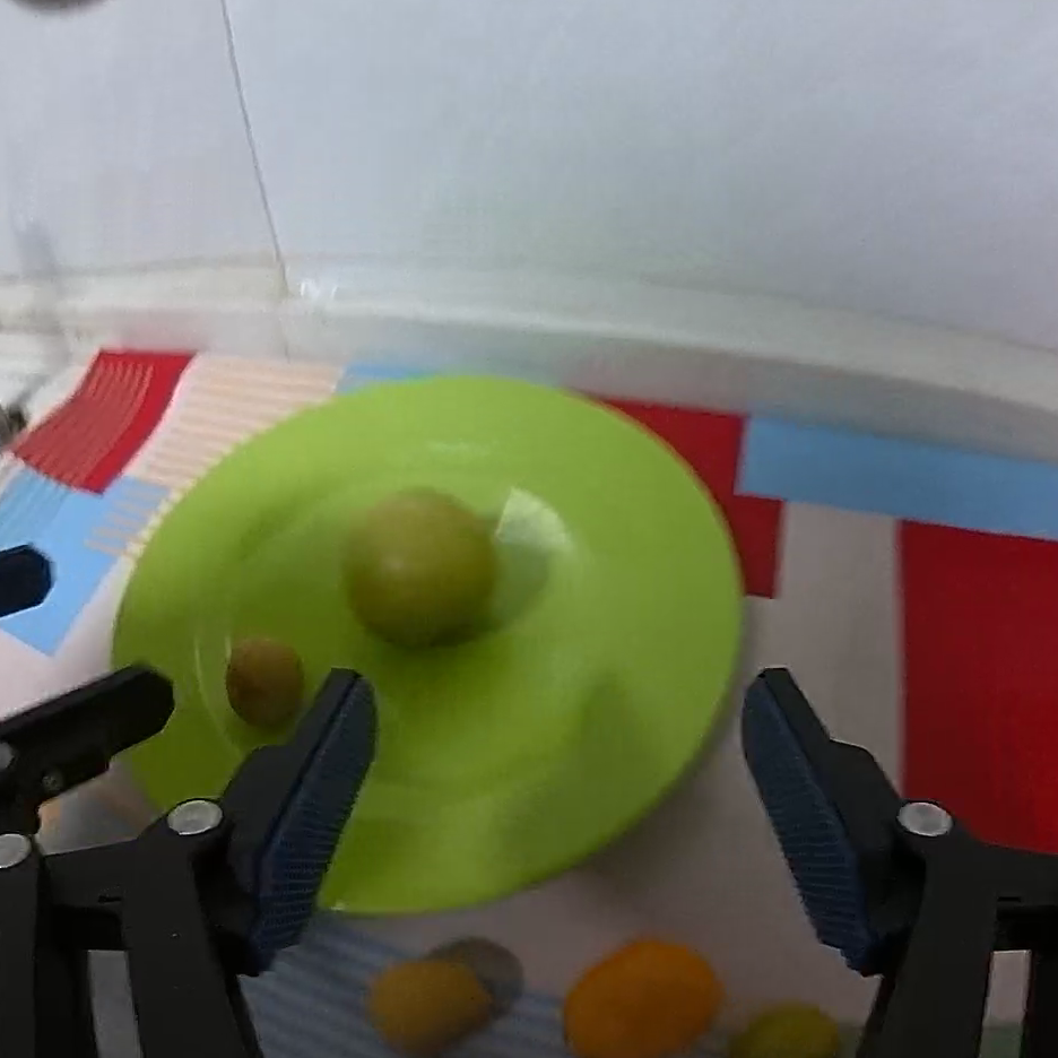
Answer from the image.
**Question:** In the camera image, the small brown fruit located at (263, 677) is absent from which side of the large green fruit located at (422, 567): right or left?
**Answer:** right

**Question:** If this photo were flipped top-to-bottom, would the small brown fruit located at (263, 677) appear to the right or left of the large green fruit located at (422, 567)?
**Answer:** left

